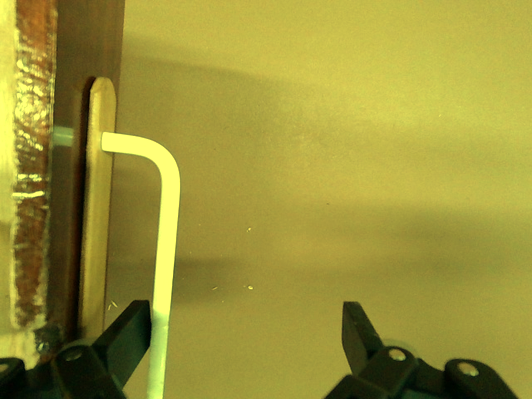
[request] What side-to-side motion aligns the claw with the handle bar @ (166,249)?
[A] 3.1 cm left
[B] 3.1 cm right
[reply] A
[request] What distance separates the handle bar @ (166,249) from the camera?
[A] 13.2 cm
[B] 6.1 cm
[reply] A
